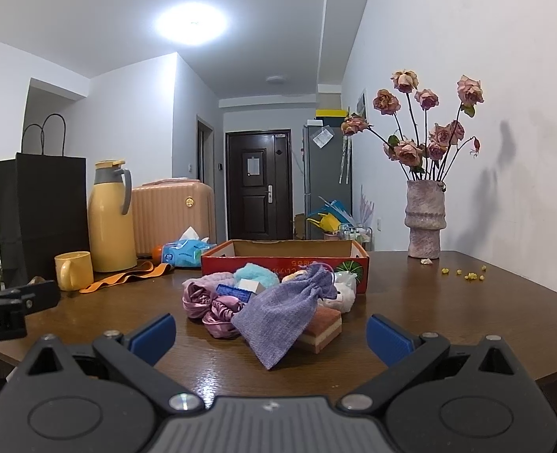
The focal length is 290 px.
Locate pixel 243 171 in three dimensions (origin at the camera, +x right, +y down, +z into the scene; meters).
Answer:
(-0.605, -0.977, 5.094)

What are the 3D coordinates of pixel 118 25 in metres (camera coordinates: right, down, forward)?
(-1.533, -2.004, 2.053)

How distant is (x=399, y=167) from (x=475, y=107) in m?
0.899

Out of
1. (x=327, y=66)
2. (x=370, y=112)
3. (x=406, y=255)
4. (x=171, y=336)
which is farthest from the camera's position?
(x=327, y=66)

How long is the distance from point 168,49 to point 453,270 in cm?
345.5

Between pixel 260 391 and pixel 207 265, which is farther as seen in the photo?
pixel 207 265

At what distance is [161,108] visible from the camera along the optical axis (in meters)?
2.929

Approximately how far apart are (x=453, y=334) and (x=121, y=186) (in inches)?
32.54

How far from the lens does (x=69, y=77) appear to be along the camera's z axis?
102.45 inches

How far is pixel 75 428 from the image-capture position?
0.118ft

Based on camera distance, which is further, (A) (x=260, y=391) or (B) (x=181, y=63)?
(B) (x=181, y=63)

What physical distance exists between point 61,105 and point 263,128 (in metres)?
3.372

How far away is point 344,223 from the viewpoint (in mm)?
2805

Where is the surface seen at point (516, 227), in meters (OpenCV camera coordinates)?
(0.643, -0.012, 0.599)

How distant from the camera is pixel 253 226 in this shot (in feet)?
16.931

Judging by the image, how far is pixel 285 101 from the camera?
4690 millimetres

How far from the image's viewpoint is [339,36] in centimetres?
245.6

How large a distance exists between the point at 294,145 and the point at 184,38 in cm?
277.4

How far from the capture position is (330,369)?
287 mm

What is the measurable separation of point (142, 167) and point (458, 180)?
303.0 centimetres

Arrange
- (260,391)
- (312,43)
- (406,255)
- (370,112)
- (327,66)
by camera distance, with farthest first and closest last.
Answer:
(327,66) > (312,43) > (370,112) > (406,255) > (260,391)

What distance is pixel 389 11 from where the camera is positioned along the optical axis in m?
1.370
